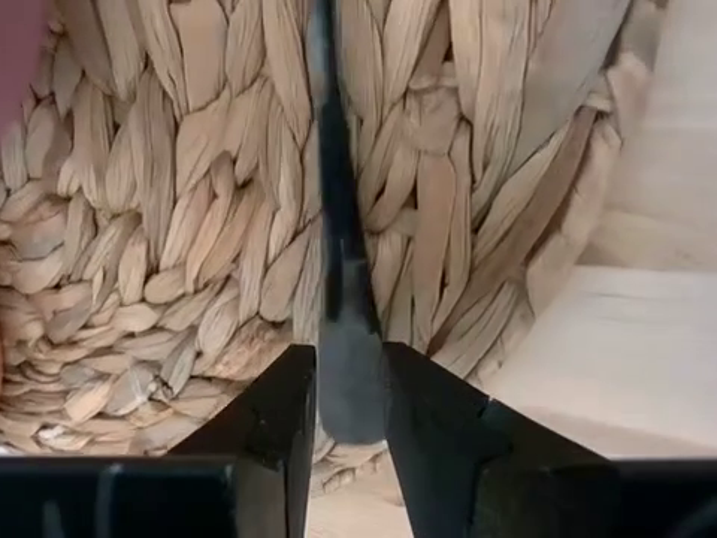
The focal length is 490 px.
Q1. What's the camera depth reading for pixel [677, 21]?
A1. 8.4 cm.

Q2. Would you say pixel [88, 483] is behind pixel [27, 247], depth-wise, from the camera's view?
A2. No.

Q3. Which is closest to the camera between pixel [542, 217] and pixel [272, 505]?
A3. Pixel [272, 505].

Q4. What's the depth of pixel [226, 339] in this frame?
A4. 13.7 cm.

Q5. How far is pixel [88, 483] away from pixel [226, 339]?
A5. 10.7 cm.

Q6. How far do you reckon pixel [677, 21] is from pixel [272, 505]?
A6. 9.7 cm.

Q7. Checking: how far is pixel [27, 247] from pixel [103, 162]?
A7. 5.3 cm.

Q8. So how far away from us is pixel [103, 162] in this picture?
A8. 12.5 cm.

